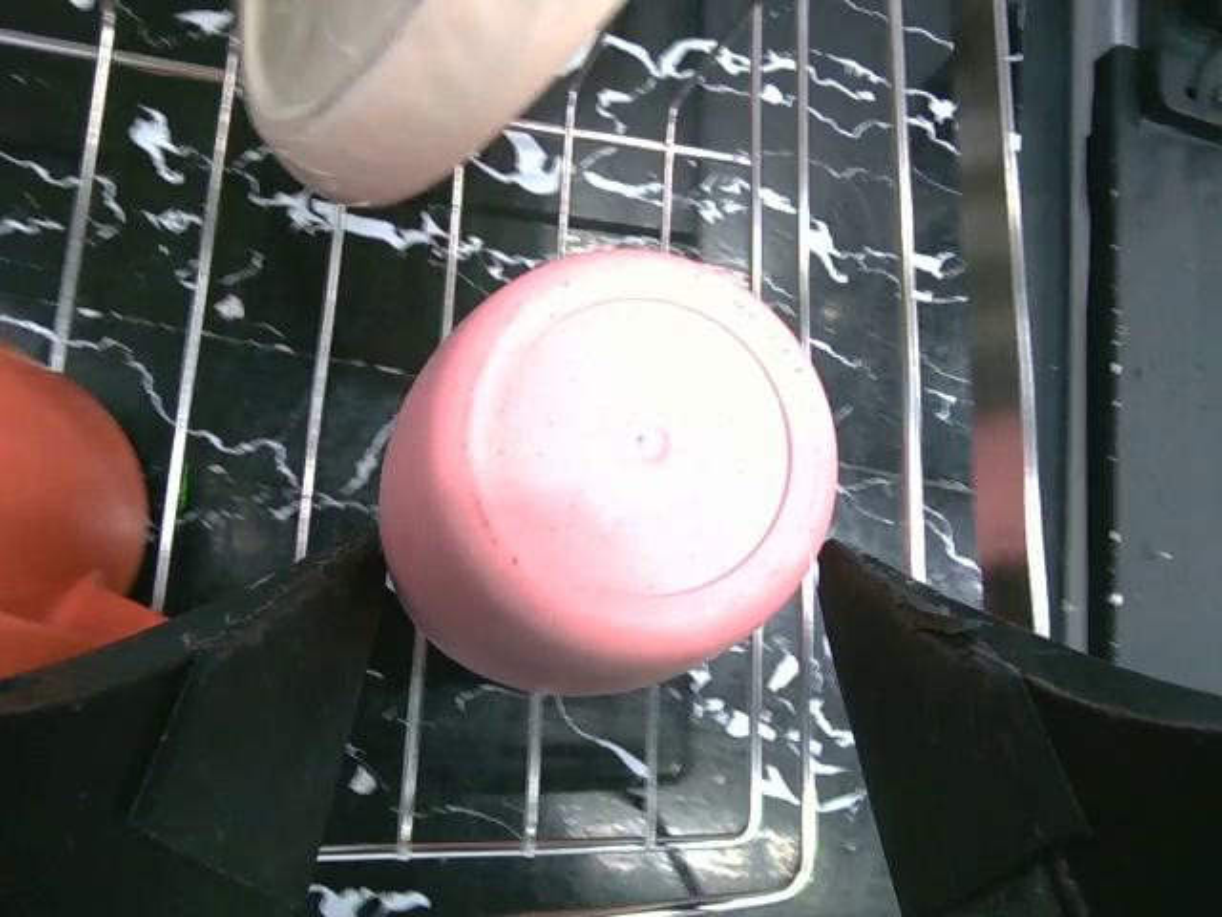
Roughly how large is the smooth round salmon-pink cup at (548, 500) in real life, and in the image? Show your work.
Real span ≈ 7.1 cm
Opposite edges: (394, 578), (813, 368)
Span in the image = √((813 - 394)² + (578 - 368)²) = 469 px
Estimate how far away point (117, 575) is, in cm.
15.8
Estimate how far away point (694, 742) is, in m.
0.219
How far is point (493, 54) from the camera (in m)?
0.098
